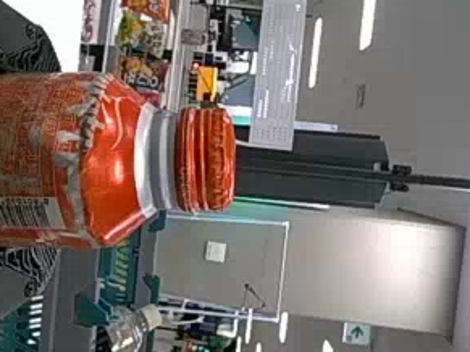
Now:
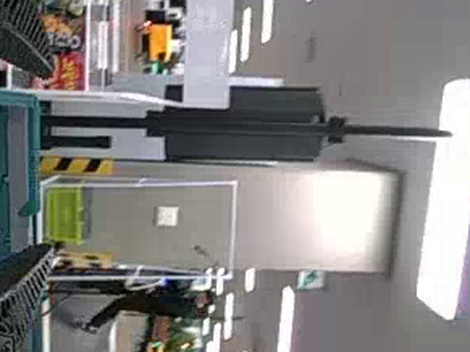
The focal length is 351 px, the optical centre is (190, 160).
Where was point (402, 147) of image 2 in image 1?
[466, 201]
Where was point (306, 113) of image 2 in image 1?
[369, 160]
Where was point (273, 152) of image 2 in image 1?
[335, 195]
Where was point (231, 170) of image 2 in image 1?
[283, 211]
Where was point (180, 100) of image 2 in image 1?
[246, 140]
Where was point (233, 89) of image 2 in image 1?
[296, 133]
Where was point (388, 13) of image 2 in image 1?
[448, 66]
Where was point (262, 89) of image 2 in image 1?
[324, 134]
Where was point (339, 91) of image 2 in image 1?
[393, 139]
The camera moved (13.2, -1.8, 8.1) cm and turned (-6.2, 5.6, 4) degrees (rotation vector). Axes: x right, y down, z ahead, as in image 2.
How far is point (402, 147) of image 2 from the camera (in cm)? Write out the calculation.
Match in image 1: (466, 201)
Lens distortion: small
Without the rotation = (466, 201) rotated by (6.2, -5.6, -4) degrees = (414, 145)
Shift in x = 414 - 402 = 12 px
Pixels from centre = 414 - 190 = 224 px
Depth = (focal length * move right - pixels from centre * move ahead) / shift = (351 * 13.2 - 224 * 8.1) / 12 = (4633.2 - 1814.4) / 12 = 2818.8 / 12 = 234.9 cm
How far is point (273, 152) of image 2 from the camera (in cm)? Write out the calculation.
Match in image 1: (335, 195)
Lens distortion: small
Without the rotation = (335, 195) rotated by (6.2, -5.6, -4) degrees = (297, 148)
Shift in x = 297 - 273 = 24 px
Pixels from centre = 297 - 190 = 107 px
Depth = (focal length * move right - pixels from centre * move ahead) / shift = (351 * 13.2 - 107 * 8.1) / 24 = (4633.2 - 866.7) / 24 = 3766.5 / 24 = 156.9 cm
